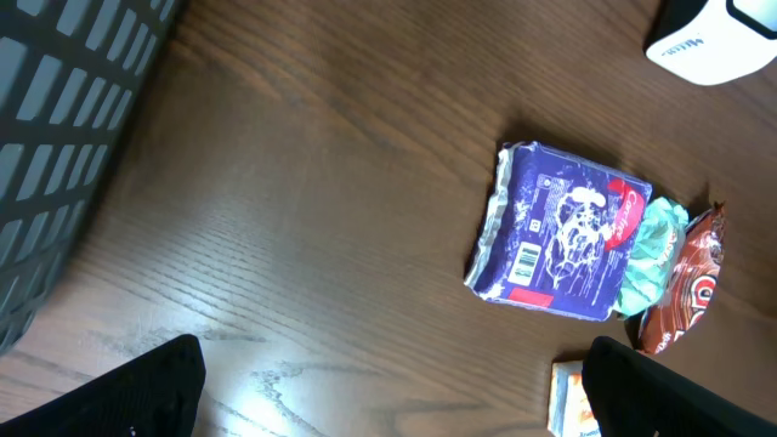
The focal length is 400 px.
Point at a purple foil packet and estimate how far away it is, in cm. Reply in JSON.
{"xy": [567, 204], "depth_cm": 30.1}
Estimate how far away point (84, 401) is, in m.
0.06
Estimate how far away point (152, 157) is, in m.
0.29
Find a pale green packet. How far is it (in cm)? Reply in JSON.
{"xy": [659, 240], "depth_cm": 34.9}
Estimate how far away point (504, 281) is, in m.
0.30
